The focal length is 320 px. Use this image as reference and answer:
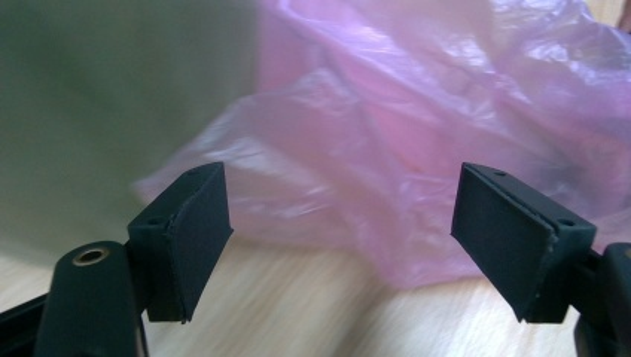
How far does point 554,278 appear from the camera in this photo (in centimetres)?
6.8

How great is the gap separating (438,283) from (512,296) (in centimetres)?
6.9

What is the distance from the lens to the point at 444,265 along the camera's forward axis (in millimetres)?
147

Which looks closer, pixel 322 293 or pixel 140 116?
pixel 322 293

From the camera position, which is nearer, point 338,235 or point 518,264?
point 518,264

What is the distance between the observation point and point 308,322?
13.4cm

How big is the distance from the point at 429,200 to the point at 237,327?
0.115m

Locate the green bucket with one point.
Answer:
(112, 112)

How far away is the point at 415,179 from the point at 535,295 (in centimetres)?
11.9

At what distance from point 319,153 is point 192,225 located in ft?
0.381

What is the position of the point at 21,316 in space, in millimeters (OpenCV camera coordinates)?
(-55, 26, 60)

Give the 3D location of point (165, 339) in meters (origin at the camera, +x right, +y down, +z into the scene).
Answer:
(-0.060, 0.065, 0.129)

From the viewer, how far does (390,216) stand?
0.552 ft

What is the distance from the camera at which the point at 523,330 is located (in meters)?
0.134

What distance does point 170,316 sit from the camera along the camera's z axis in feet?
0.233

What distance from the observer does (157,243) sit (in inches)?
2.64

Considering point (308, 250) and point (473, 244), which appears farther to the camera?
point (308, 250)

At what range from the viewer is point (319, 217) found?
16.7 cm
